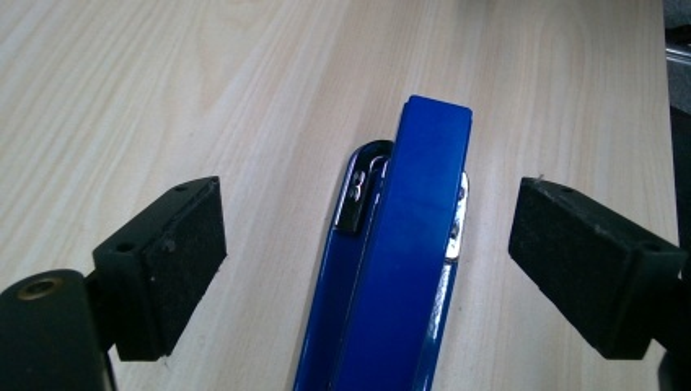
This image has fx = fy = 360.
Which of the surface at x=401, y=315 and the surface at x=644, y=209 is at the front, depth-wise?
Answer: surface at x=401, y=315
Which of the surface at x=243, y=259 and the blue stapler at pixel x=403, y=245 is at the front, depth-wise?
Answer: blue stapler at pixel x=403, y=245
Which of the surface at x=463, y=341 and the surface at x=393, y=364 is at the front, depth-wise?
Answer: surface at x=393, y=364
